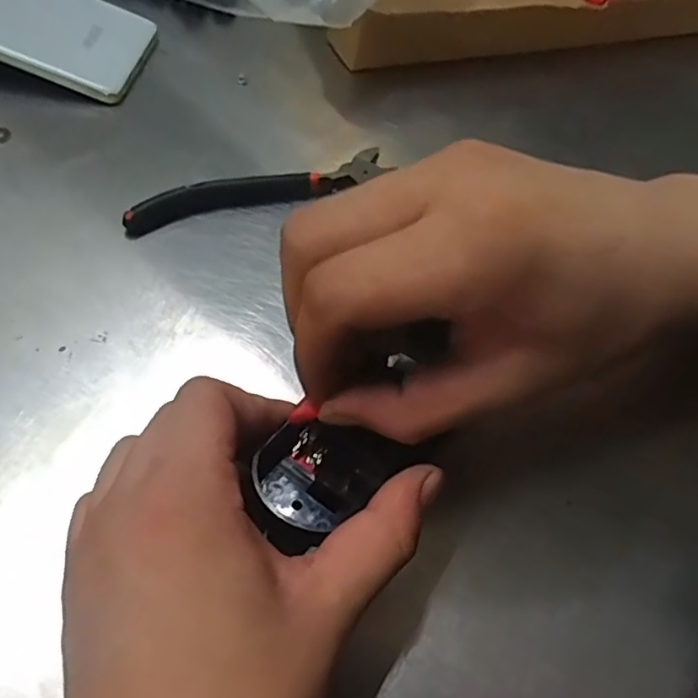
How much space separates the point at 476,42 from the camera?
0.391m

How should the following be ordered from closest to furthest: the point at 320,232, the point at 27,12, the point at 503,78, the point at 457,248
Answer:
the point at 457,248 < the point at 320,232 < the point at 27,12 < the point at 503,78

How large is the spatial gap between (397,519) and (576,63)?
0.365 m

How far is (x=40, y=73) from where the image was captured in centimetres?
33.4

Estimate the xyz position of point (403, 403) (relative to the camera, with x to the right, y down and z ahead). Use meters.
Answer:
(0.016, 0.017, 0.182)

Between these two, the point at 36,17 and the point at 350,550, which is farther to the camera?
the point at 36,17

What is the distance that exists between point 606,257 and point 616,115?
0.308 m

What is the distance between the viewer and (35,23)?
1.125 ft

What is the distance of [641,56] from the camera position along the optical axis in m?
0.431

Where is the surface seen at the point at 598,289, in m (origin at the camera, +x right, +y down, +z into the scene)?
(0.067, -0.015, 0.168)

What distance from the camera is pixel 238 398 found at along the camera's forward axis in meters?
0.192

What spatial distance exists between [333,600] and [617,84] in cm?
40.2

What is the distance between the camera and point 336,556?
0.171m

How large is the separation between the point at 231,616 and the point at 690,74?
0.464m

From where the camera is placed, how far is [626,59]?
0.428 m

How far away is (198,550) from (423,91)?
345 mm

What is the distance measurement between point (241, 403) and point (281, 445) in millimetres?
30

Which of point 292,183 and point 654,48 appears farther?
point 654,48

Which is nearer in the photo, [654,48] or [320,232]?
[320,232]

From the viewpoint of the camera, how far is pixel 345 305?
6.24 inches

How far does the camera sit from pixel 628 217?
0.170 meters

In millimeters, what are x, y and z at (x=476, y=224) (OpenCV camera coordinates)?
(31, -30, 150)

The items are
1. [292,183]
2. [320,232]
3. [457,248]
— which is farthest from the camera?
[292,183]
